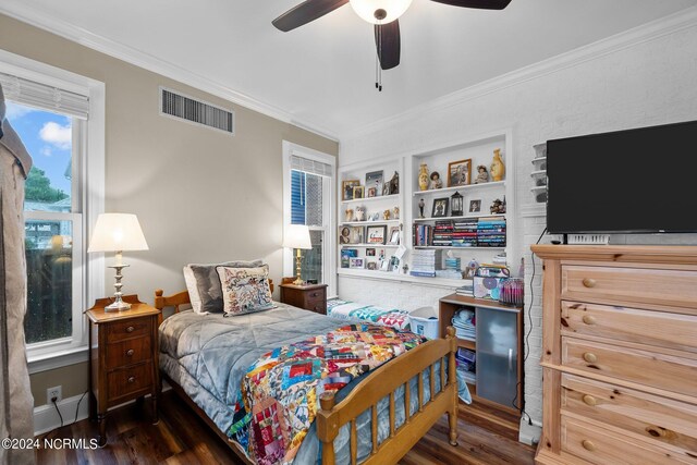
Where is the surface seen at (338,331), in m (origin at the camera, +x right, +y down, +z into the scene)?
(-0.07, 0.65, 2.01)

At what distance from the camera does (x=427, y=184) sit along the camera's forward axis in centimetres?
350

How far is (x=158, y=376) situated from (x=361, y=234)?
275cm

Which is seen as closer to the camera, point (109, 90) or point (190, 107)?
point (109, 90)

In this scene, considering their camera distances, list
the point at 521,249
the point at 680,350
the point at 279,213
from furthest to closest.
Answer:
the point at 279,213
the point at 521,249
the point at 680,350

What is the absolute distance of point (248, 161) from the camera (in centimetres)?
329

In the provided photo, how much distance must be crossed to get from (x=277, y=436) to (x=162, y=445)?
1.10 metres

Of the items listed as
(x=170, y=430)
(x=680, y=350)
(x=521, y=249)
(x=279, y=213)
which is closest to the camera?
(x=680, y=350)

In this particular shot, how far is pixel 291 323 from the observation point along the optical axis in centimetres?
228

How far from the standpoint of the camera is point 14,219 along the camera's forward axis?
1076mm

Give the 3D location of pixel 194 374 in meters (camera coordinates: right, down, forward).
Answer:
(-0.97, 0.89, 1.93)

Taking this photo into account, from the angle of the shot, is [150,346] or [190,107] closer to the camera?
[150,346]

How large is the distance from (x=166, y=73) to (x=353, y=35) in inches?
65.9

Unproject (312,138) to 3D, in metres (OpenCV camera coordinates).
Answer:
(-0.47, -1.21, 3.99)

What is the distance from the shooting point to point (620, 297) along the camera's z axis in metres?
1.52

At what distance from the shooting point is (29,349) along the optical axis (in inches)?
81.7

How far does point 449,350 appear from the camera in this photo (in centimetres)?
196

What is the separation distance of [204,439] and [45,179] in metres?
2.14

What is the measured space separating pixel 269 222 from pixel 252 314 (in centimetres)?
120

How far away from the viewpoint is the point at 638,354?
1482 mm

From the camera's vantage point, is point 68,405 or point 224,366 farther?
point 68,405

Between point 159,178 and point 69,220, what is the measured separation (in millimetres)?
691

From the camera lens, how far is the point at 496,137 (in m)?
2.99
